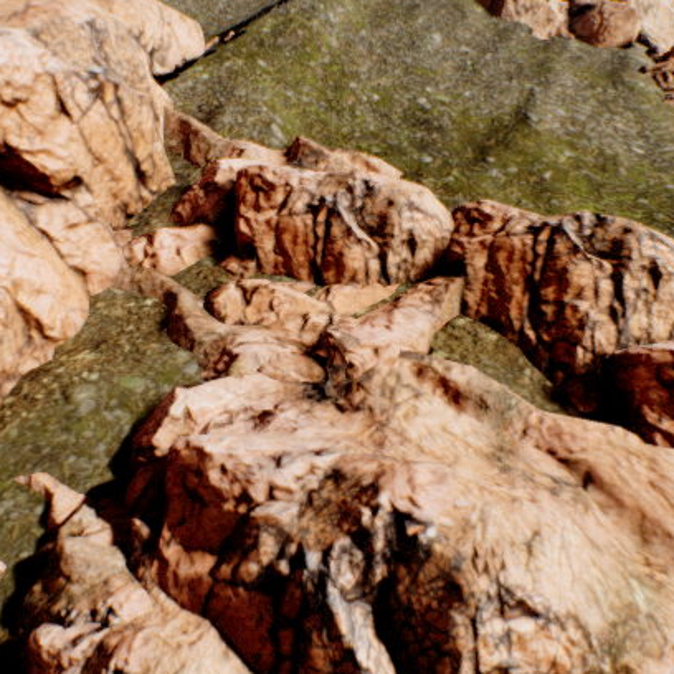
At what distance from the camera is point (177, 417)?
26.6 metres

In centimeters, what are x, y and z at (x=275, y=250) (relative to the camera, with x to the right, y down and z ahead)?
(-478, -672, 3978)

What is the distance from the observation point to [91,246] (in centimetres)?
3748

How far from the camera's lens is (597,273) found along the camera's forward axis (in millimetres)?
34984

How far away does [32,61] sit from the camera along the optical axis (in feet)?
109

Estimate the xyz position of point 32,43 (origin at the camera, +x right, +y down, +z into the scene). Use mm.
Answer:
(-21081, -20303, 34219)

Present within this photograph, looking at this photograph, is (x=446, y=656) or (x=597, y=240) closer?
(x=446, y=656)

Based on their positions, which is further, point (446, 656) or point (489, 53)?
point (489, 53)

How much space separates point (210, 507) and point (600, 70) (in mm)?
76590

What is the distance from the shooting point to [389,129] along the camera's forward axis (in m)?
59.8

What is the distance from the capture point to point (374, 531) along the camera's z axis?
18903 millimetres

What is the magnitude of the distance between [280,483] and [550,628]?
10157mm

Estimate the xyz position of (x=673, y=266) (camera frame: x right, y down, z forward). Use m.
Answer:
(21.93, -4.73, 35.45)

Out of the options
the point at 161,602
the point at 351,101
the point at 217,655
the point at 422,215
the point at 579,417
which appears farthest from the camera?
the point at 351,101

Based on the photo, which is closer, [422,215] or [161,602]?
[161,602]

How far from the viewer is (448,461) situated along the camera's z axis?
23.9 metres

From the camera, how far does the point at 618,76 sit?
69.5 m

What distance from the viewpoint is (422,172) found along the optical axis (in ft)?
175

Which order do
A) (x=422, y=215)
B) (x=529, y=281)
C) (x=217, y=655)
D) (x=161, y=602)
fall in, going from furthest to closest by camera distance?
(x=422, y=215)
(x=529, y=281)
(x=161, y=602)
(x=217, y=655)

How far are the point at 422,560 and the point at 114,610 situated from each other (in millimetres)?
11240

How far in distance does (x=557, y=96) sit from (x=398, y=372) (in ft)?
174

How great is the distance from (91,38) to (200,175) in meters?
14.8

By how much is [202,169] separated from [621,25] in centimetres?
6597
